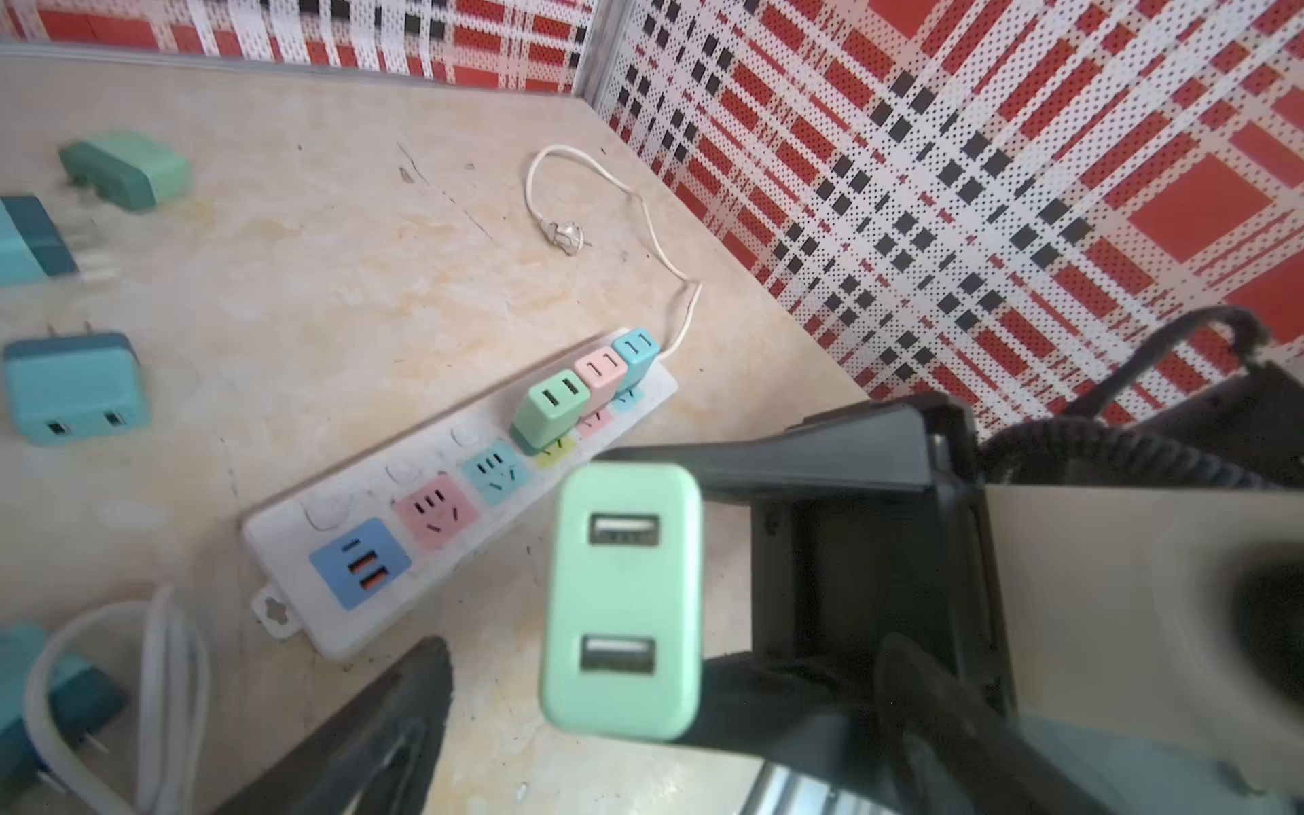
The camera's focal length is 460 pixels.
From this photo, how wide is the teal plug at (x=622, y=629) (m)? 0.025
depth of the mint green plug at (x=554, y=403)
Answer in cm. 29.2
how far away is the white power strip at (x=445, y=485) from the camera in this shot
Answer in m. 0.276
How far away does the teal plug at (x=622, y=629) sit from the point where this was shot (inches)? 2.9
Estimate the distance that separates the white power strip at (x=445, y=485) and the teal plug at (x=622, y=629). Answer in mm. 238
